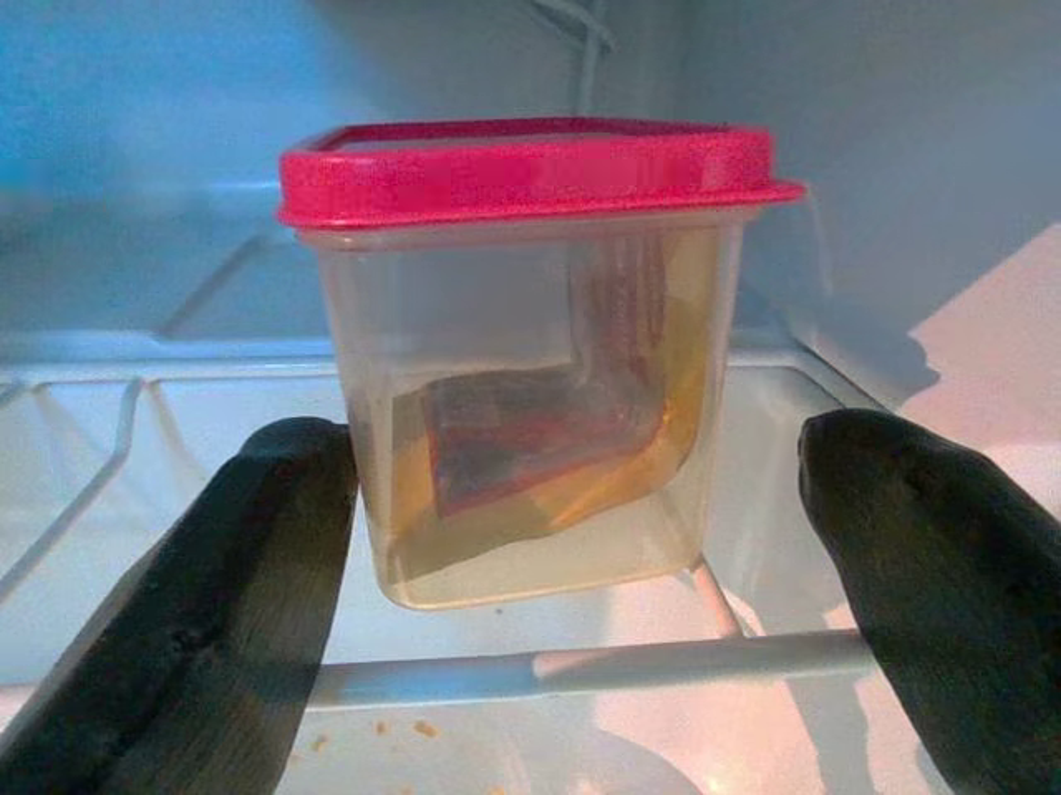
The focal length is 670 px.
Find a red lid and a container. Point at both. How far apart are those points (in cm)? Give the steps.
Red lid: pixel (436, 173), depth ≈ 7.0 cm
Container: pixel (528, 274), depth ≈ 8.1 cm
Offset in the image plane ≈ 1.3 cm
Depth offset = 8.1 − 7.0 = 1.1 cm
Total distance = √(offset in the image plane² + depth offset²) = √(1.3² + 1.1²) = 1.7 cm
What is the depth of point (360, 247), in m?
0.075
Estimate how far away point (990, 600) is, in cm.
6.4
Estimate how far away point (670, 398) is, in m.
0.101
